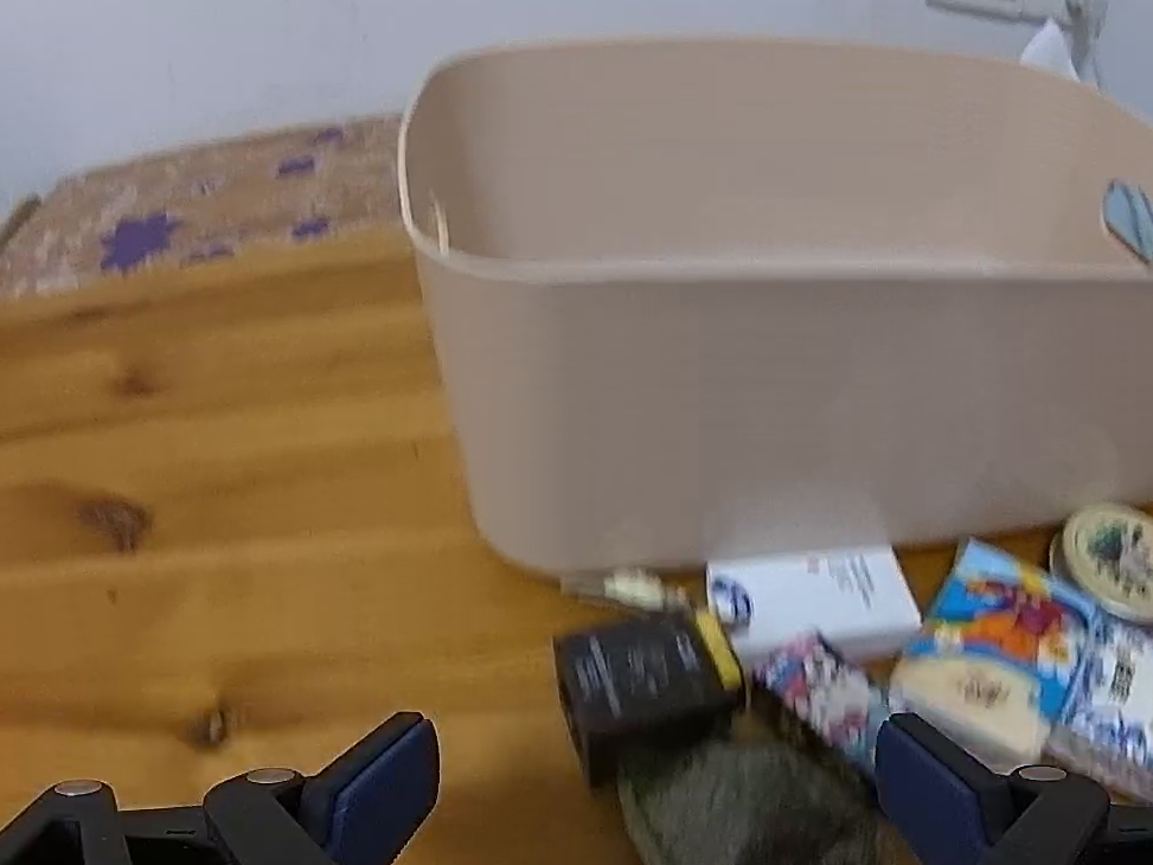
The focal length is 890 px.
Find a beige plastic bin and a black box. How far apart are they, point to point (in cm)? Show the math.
Beige plastic bin: at (838, 359), depth ~ 21.0 cm
Black box: at (649, 691), depth ~ 21.6 cm
Gap across the image ~ 9.3 cm
Depth gap = 21.6 - 21.0 = 0.6 cm
Straight-line distance = sqrt(gap across the image**2 + depth gap**2) = sqrt(9.3**2 + 0.6**2) = 9.3 cm
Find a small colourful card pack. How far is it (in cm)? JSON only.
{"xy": [821, 697], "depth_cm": 22.6}
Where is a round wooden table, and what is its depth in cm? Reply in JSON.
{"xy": [130, 508], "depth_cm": 29.6}
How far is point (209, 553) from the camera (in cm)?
28.3
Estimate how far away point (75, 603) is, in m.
0.263
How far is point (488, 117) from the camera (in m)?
0.332
